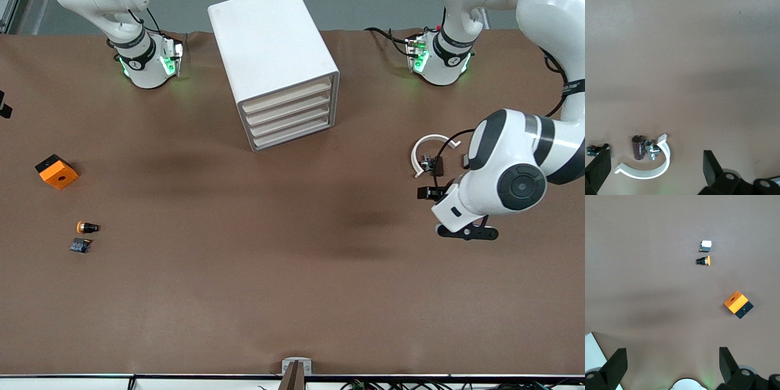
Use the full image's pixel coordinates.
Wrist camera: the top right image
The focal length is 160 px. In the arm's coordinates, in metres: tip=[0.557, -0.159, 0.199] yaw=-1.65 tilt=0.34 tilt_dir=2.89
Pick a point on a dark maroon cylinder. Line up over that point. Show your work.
Dark maroon cylinder: pixel (638, 147)
Going straight down, the gripper lands at: (667, 89)
Gap right in the picture: about -0.075 m
Gap up in the picture: about -0.149 m
Picture right, in the arm's axes = (cos(yaw), sin(yaw)) = (cos(-1.65), sin(-1.65)) = (-0.079, -0.997)
Picture up, in the arm's axes = (-sin(yaw), cos(yaw)) = (0.997, -0.079)
Move = gap right * picture right + gap up * picture up = -0.075 * (-0.079, -0.997) + (-0.149) * (0.997, -0.079) = (-0.143, 0.087) m
Target = tip + move = (0.557, -0.159) + (-0.143, 0.087) = (0.414, -0.072) m
Length of the move = sqrt((-0.143)^2 + 0.087^2) = 0.167 m
Lined up before the move (within 0.02 m)? 0.167 >= 0.02, so no
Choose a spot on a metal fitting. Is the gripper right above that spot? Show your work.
Metal fitting: pixel (652, 149)
Going straight down, the gripper lands at: (667, 89)
Gap right in the picture: about -0.040 m
Gap up in the picture: about -0.163 m
Picture right, in the arm's axes = (cos(yaw), sin(yaw)) = (cos(-1.65), sin(-1.65)) = (-0.079, -0.997)
Picture up, in the arm's axes = (-sin(yaw), cos(yaw)) = (0.997, -0.079)
Move = gap right * picture right + gap up * picture up = -0.040 * (-0.079, -0.997) + (-0.163) * (0.997, -0.079) = (-0.159, 0.053) m
Target = tip + move = (0.557, -0.159) + (-0.159, 0.053) = (0.398, -0.106) m
Length of the move = sqrt((-0.159)^2 + 0.053^2) = 0.168 m
Lined up (within 0.02 m)? 0.168 >= 0.02, so no
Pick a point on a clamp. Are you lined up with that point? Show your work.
Clamp: pixel (647, 172)
Going straight down, the gripper lands at: (667, 89)
Gap right in the picture: about -0.063 m
Gap up in the picture: about -0.265 m
Picture right, in the arm's axes = (cos(yaw), sin(yaw)) = (cos(-1.65), sin(-1.65)) = (-0.079, -0.997)
Picture up, in the arm's axes = (-sin(yaw), cos(yaw)) = (0.997, -0.079)
Move = gap right * picture right + gap up * picture up = -0.063 * (-0.079, -0.997) + (-0.265) * (0.997, -0.079) = (-0.259, 0.084) m
Target = tip + move = (0.557, -0.159) + (-0.259, 0.084) = (0.298, -0.075) m
Length of the move = sqrt((-0.259)^2 + 0.084^2) = 0.272 m
Lined up (within 0.02 m)? 0.272 >= 0.02, so no
